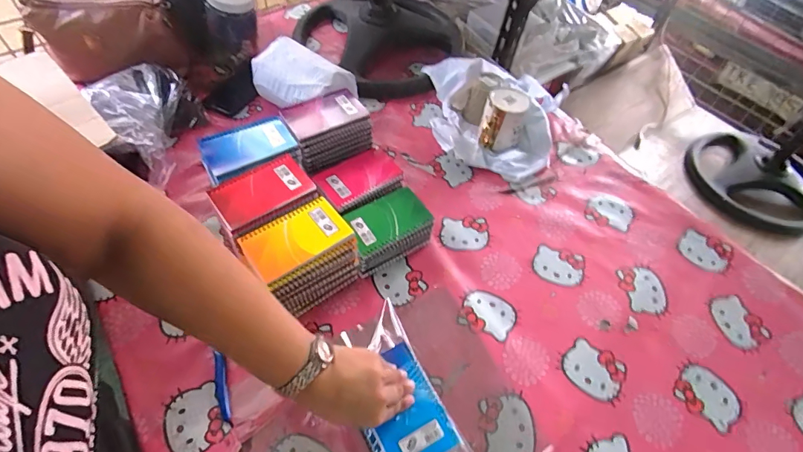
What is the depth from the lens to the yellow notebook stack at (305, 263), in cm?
59.7
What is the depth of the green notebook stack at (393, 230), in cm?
66.9
